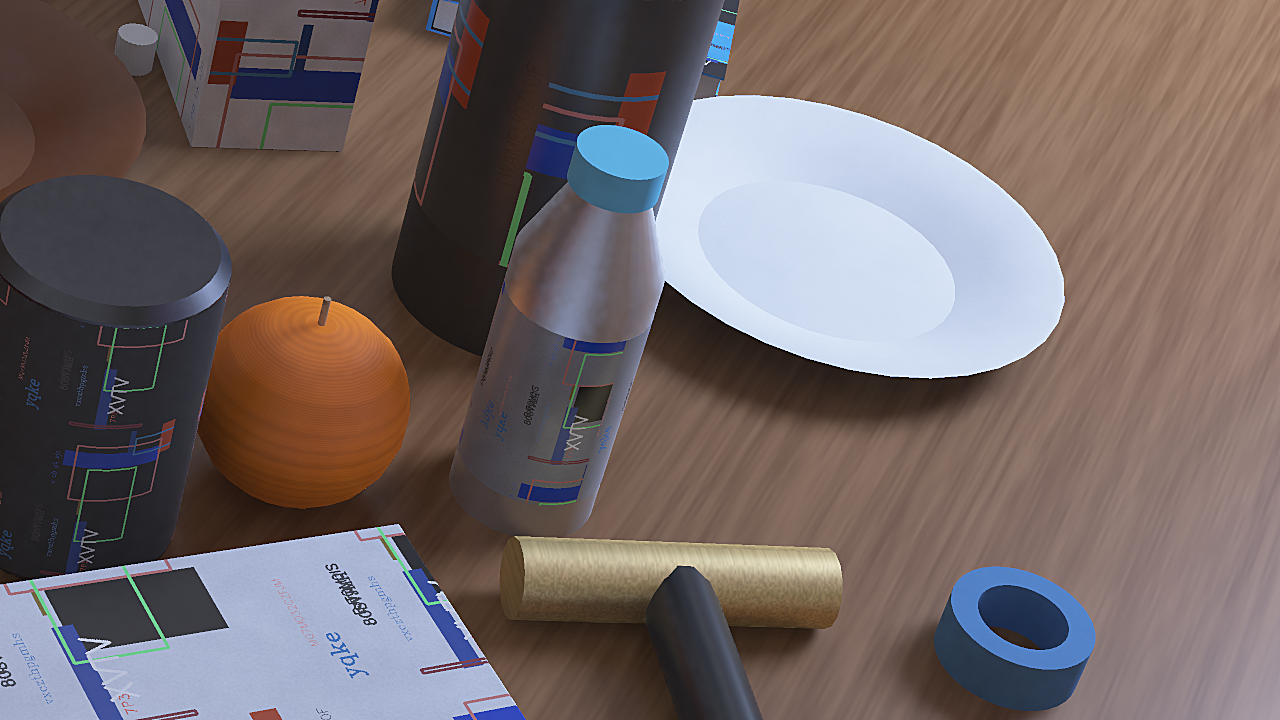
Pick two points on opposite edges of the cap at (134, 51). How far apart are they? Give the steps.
Actual span ~ 1.9 cm
Endpoints: (130, 73), (139, 24)
Span in pixels = sqrt((139 - 130)**2 + (73 - 24)**2) = 50 px
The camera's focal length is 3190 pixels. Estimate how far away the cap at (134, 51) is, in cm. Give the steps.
Distance = focal length * actual span / span in pixels = 3190 * 1.9 / 50 = 121.2 cm
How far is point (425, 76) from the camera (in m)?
1.282
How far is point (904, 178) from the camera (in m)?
1.292
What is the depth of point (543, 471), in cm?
104.8
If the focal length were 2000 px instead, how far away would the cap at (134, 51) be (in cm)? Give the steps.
Distance = focal length * actual span / span in pixels = 2000 * 1.9 / 50 = 76.0 cm
